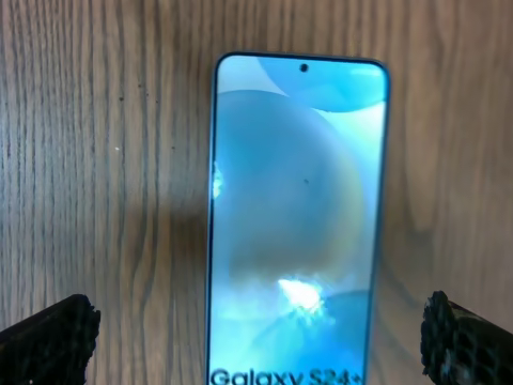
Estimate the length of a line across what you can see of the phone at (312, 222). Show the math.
Real size: about 7.6 cm
Edge pixels: (210, 217), (377, 226)
Apparent size = sqrt((377 - 210)^2 + (226 - 217)^2) = 167 px
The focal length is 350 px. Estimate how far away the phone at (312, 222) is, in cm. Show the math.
Depth = focal length * real size / apparent size = 350 * 7.6 / 167 = 15.9 cm
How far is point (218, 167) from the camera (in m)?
0.149
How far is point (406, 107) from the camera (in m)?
0.161
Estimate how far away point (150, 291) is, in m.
0.160
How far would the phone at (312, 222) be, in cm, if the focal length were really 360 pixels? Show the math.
Depth = focal length * real size / apparent size = 360 * 7.6 / 167 = 16.4 cm
